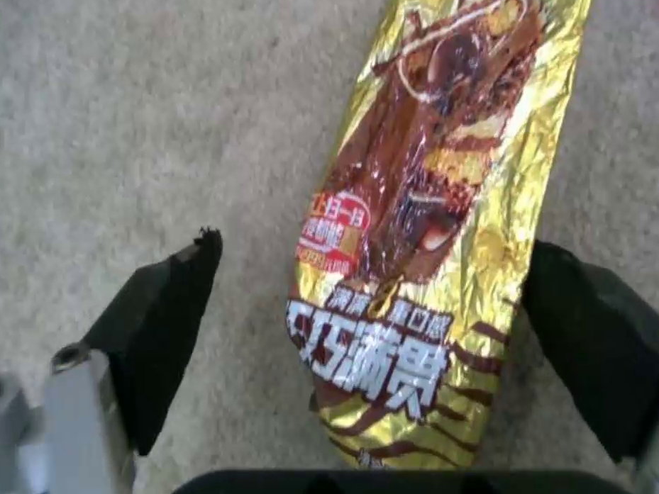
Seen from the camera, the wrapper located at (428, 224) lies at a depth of 10 centimeters.
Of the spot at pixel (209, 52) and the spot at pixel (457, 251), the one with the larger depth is the spot at pixel (209, 52).
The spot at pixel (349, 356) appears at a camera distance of 9 centimeters.
